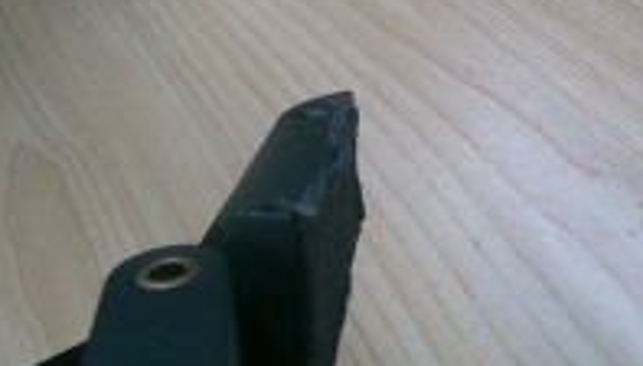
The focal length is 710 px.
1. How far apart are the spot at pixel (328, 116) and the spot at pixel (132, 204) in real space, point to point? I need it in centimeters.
14.5 centimeters
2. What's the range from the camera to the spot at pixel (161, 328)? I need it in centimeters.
The depth is 6.7 centimeters.
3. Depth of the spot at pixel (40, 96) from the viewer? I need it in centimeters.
Somewhere near 27.5 centimeters.
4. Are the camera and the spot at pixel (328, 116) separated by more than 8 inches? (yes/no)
no
